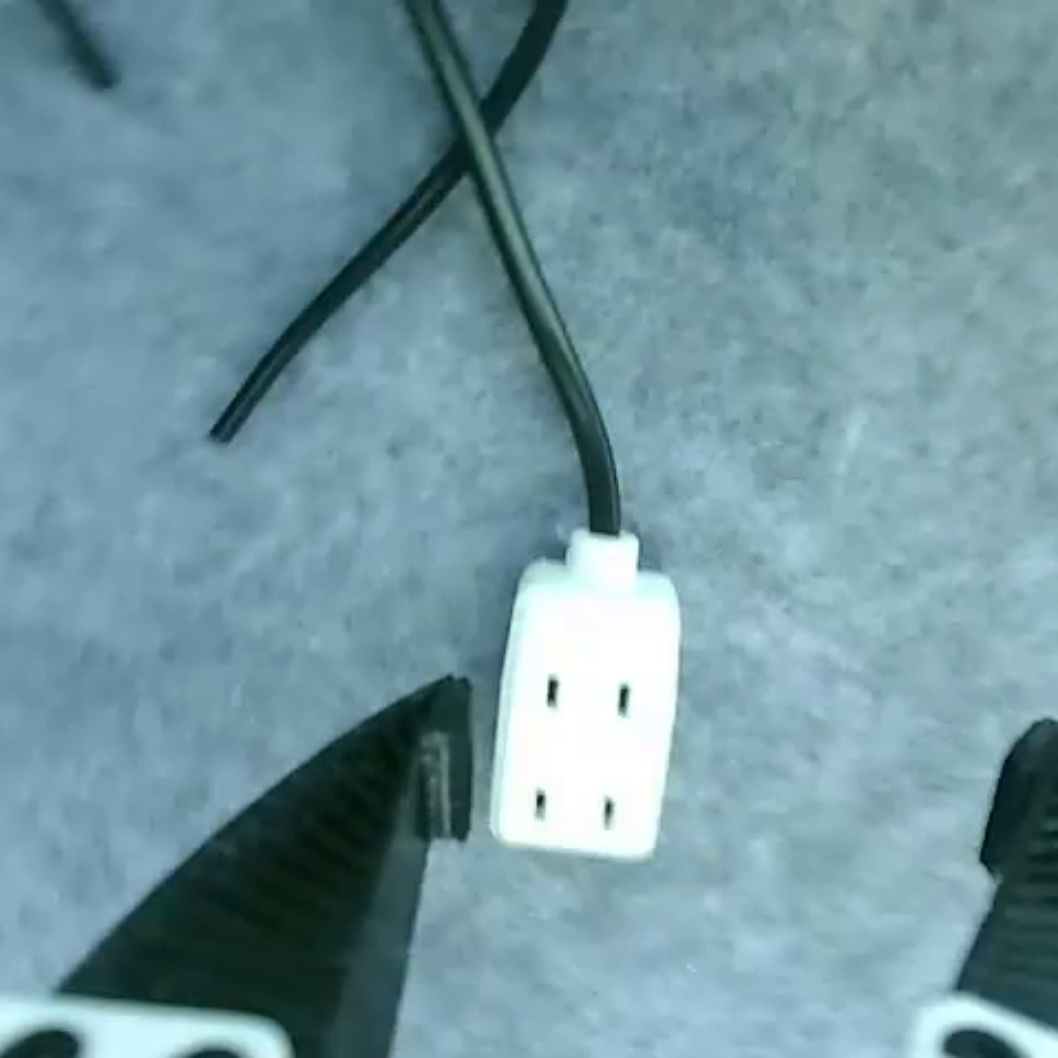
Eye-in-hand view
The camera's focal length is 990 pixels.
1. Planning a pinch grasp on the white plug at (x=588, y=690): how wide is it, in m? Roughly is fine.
0.03 meters
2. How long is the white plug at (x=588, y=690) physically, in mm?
54 millimeters
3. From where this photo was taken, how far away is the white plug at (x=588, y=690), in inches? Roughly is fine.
6 inches
